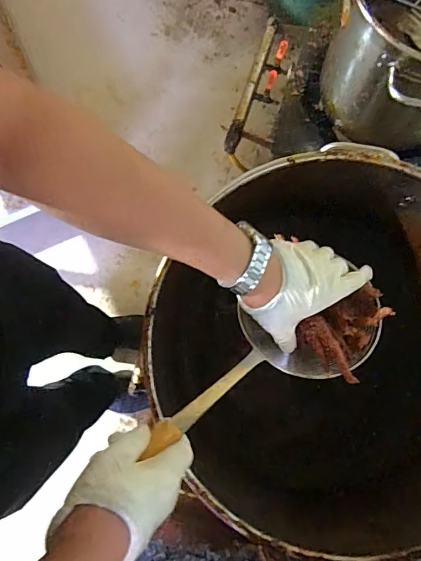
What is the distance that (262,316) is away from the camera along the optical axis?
0.45 m

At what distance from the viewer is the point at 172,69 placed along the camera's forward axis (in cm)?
149.9

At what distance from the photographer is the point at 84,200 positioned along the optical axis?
0.33 metres

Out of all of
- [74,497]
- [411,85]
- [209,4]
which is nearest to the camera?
[74,497]

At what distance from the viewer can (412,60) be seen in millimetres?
702

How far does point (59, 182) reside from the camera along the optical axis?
1.029 ft

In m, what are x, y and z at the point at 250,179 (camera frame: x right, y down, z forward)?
(0.050, -0.126, 0.518)

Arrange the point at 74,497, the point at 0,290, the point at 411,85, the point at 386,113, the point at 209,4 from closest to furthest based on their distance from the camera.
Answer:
1. the point at 74,497
2. the point at 0,290
3. the point at 411,85
4. the point at 386,113
5. the point at 209,4

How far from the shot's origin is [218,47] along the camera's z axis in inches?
57.63

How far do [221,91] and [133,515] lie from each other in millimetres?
1371

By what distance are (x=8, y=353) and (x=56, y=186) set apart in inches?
12.17

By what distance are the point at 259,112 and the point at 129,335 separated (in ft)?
2.74

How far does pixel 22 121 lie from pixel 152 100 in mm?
1334

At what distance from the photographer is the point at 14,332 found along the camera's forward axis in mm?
562

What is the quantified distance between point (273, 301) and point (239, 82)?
1.21 m

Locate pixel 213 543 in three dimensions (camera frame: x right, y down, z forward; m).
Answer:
(0.009, 0.547, 0.913)

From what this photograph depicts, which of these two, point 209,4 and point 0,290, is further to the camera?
point 209,4

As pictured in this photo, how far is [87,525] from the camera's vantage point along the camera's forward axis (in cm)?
33.0

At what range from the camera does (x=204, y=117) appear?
1415 mm

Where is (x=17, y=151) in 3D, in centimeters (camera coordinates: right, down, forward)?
(-12.9, -8.8, 29.2)

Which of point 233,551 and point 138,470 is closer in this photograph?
point 138,470

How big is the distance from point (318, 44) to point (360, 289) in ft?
2.73

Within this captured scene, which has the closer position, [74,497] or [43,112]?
[43,112]
